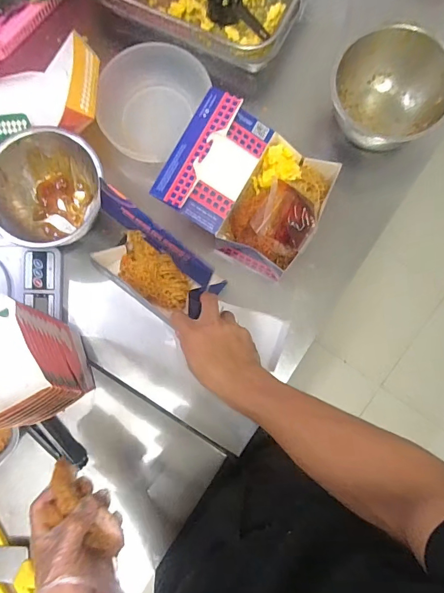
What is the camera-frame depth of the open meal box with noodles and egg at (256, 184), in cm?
56.2
